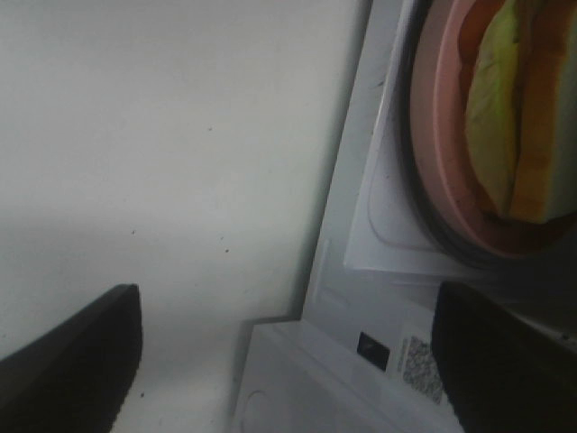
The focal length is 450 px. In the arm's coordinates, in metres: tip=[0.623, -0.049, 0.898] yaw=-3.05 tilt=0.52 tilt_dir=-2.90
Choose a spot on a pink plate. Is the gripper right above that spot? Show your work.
Pink plate: pixel (437, 113)
Spot straight below the gripper: (148, 189)
Offset right in the picture ≈ 0.135 m
Offset up in the picture ≈ 0.041 m
Picture right, in the arm's axes = (cos(yaw), sin(yaw)) = (cos(-3.05), sin(-3.05)) = (-0.996, -0.091)
Picture up, in the arm's axes = (-sin(yaw), cos(yaw)) = (0.091, -0.996)
Move = offset right · picture right + offset up · picture up = 0.135 · (-0.996, -0.091) + 0.041 · (0.091, -0.996) = (-0.131, -0.053) m
Target = tip + move = (0.623, -0.049) + (-0.131, -0.053) = (0.492, -0.102) m
Distance to move = √((-0.131)² + (-0.053)²) = 0.141 m
Lined up (within 0.02 m)? 0.141 ≥ 0.02, so no
